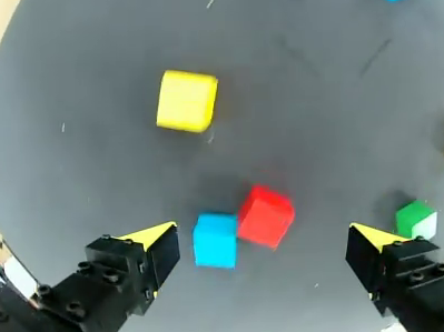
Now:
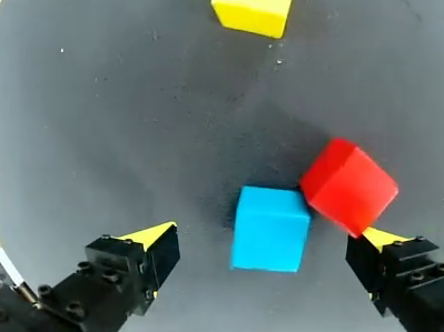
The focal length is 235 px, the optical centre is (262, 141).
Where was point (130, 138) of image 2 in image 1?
[125, 191]
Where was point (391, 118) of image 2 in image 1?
[298, 167]
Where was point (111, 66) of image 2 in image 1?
[102, 143]
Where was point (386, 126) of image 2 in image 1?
[294, 173]
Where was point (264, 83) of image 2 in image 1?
[203, 154]
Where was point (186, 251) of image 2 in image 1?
hidden
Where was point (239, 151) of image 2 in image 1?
[194, 197]
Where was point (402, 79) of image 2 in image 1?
[307, 137]
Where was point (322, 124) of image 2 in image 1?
[245, 177]
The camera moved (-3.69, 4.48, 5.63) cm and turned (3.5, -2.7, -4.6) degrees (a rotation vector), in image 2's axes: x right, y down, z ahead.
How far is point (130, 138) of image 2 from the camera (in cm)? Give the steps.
Match in image 1: (125, 191)
Lens distortion: too large to triangulate
Estimated depth ≈ 11.5 cm
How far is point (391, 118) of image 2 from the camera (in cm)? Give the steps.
Match in image 1: (298, 167)
Lens distortion: too large to triangulate
Estimated depth ≈ 11.2 cm
